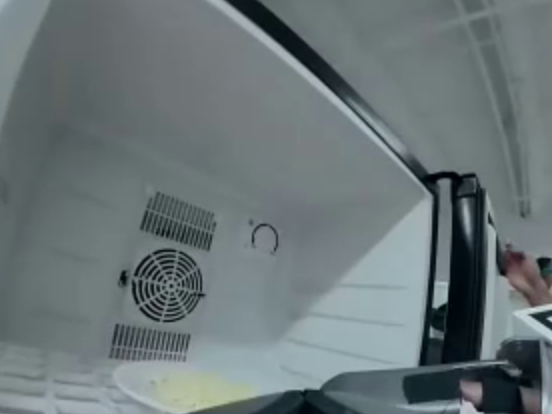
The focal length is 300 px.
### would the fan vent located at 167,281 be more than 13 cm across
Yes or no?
no

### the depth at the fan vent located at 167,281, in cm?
30.9 cm

